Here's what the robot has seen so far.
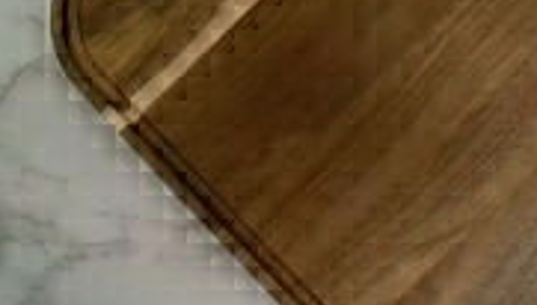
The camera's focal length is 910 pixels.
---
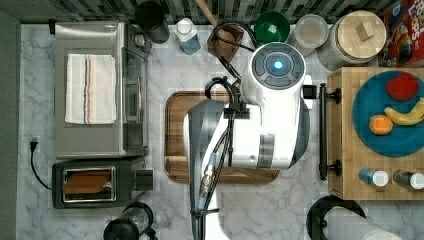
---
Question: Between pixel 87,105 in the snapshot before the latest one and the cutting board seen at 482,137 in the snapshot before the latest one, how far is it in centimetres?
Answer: 20.6 centimetres

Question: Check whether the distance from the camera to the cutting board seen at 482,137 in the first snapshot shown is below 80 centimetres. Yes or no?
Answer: yes

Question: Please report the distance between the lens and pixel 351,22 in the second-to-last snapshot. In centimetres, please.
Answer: 45.8 centimetres

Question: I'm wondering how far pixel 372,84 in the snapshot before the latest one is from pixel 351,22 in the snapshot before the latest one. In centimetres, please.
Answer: 3.3 centimetres

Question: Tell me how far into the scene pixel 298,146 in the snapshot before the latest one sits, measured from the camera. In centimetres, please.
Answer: 45.7 centimetres

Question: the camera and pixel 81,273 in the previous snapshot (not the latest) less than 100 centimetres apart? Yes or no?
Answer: yes

